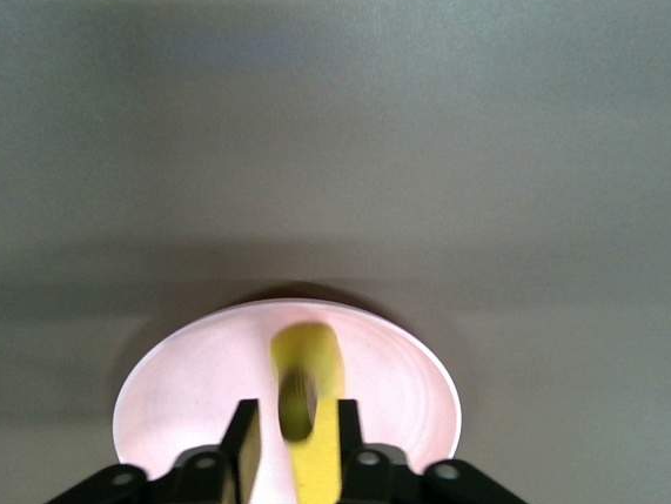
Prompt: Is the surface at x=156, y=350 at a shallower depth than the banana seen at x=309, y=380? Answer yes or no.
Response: No

